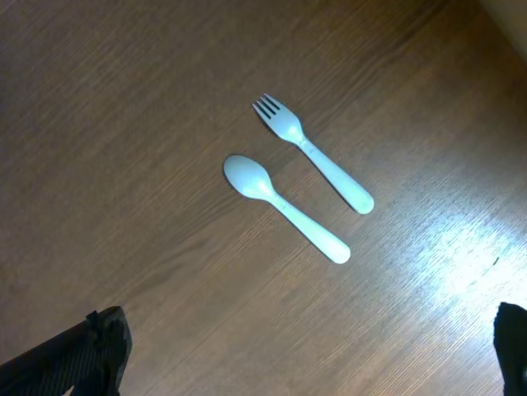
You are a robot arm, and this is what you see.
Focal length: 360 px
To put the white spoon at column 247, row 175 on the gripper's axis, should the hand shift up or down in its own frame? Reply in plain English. Shift down.
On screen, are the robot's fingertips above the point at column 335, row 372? Yes.
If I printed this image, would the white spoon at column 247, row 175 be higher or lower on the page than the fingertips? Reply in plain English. In the image, the white spoon at column 247, row 175 appears higher than the fingertips.
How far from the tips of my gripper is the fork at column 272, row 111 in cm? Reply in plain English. 28.5 cm away.
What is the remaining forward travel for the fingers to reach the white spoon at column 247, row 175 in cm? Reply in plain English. It's 25.7 cm.
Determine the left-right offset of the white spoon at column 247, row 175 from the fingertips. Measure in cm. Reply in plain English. From here, 5.6 cm to the left.
